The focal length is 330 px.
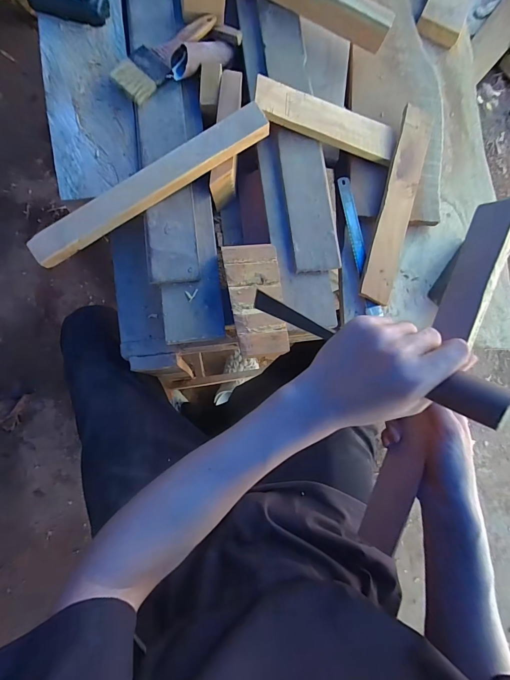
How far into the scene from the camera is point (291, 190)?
18.60 inches

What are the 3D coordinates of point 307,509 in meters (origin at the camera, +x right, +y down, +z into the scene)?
(0.069, 0.222, 0.432)

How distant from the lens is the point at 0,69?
112.7 cm

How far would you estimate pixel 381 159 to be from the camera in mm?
517

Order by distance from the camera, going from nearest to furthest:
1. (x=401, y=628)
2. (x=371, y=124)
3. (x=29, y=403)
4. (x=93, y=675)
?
(x=93, y=675), (x=401, y=628), (x=371, y=124), (x=29, y=403)

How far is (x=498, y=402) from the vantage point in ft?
0.740

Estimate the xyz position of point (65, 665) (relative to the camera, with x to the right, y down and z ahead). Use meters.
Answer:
(-0.128, 0.220, 0.223)

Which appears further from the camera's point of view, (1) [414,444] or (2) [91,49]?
(2) [91,49]

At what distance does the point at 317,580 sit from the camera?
0.368 m

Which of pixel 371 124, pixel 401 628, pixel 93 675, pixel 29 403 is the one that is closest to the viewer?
pixel 93 675

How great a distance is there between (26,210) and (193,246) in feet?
3.229

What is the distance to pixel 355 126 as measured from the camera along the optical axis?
50.2 centimetres

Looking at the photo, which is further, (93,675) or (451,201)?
(451,201)

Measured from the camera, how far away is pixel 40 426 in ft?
3.354

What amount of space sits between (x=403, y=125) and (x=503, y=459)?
1207 mm

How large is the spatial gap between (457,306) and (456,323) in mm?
22

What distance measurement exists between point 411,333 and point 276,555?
293 millimetres

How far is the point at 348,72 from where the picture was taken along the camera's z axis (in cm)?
55.6

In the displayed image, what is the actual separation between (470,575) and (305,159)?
53.6cm

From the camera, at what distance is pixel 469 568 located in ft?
1.063

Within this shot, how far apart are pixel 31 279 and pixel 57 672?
1130 millimetres

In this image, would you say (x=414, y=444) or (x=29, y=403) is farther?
(x=29, y=403)

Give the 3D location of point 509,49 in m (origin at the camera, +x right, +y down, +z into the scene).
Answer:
(0.973, -1.111, 1.262)
